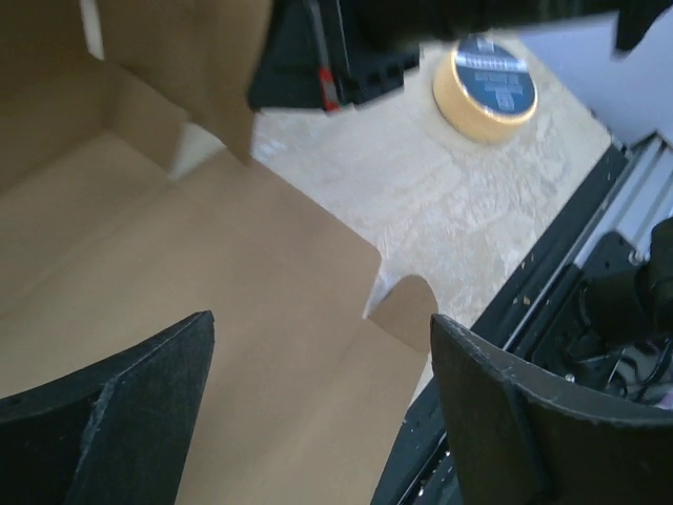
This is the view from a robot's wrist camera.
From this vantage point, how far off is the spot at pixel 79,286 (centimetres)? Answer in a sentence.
Relative to the camera, the spot at pixel 79,286 sits at a depth of 26.2 centimetres.
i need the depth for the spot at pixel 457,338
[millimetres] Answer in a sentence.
The z-distance from the camera to the spot at pixel 457,338 is 118 millimetres.
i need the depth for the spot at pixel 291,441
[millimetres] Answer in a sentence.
Along the camera's viewing axis, the spot at pixel 291,441 is 270 millimetres out.
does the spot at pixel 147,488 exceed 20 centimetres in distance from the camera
No
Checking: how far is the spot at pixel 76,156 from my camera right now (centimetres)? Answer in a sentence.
The spot at pixel 76,156 has a depth from the camera of 29.0 centimetres.
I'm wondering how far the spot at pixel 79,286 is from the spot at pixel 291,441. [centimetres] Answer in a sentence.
Measured point to point, the spot at pixel 291,441 and the spot at pixel 79,286 are 17.1 centimetres apart.
